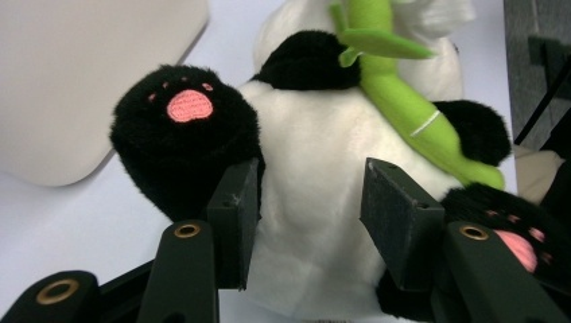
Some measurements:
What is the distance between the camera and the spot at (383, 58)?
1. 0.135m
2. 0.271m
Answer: 1
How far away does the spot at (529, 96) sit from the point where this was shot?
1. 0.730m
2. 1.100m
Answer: 2
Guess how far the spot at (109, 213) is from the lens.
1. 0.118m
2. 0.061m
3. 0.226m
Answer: 3
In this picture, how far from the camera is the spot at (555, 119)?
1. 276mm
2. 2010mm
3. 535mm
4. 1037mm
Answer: 4
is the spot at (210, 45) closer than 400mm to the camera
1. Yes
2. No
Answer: 1
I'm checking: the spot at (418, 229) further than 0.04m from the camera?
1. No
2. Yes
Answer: 2
